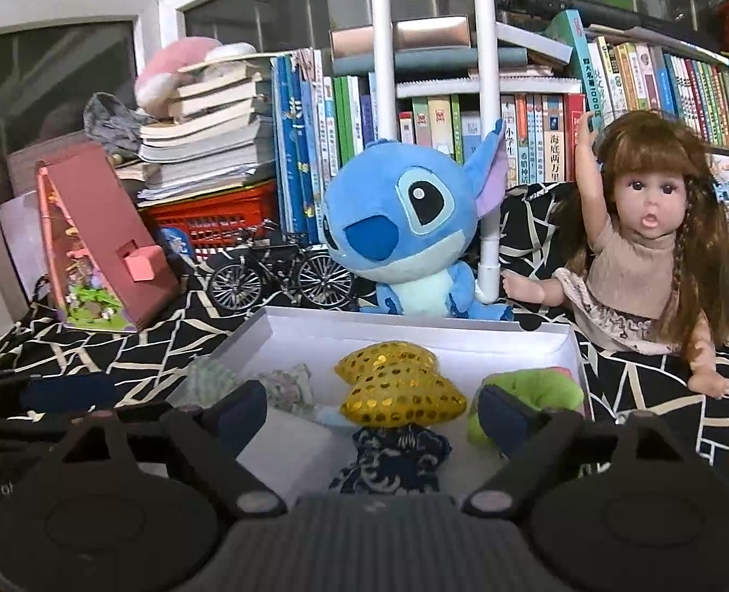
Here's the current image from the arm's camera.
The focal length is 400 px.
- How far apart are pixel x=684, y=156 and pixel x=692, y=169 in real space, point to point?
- About 1.3cm.
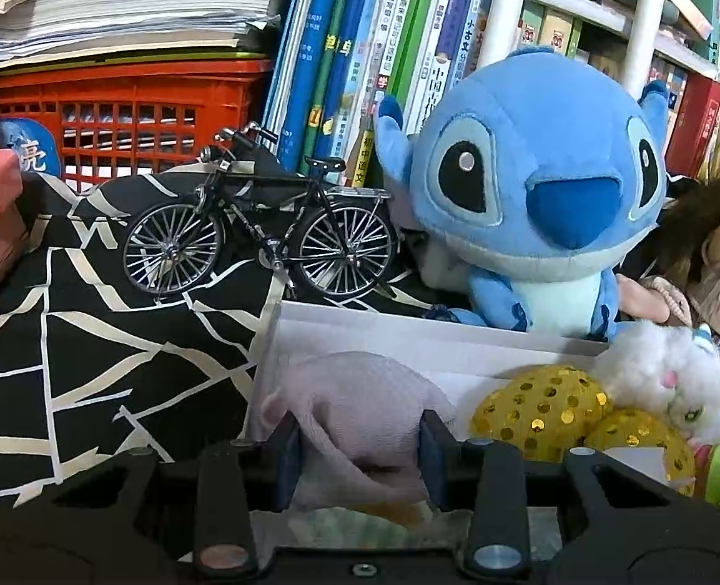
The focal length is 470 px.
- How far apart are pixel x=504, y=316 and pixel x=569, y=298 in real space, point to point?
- About 4.0cm.
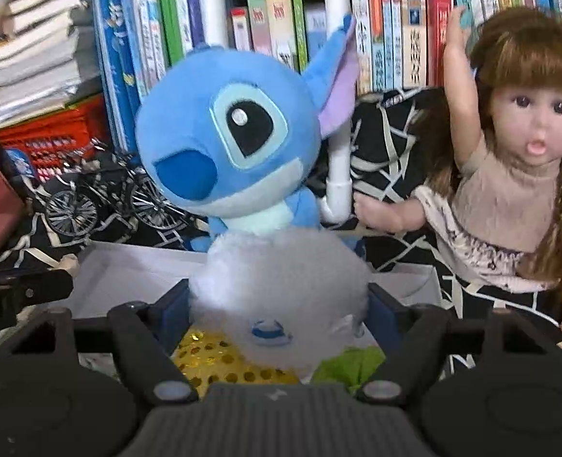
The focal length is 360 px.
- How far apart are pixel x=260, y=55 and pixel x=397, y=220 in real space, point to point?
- About 16.8cm.
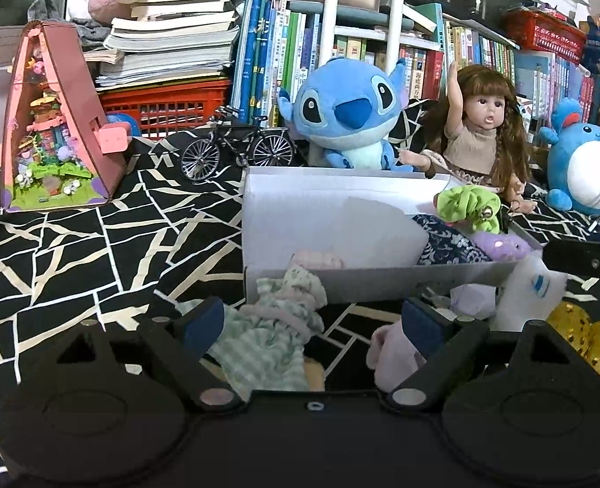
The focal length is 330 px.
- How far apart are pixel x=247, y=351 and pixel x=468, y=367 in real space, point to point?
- About 10.1cm.
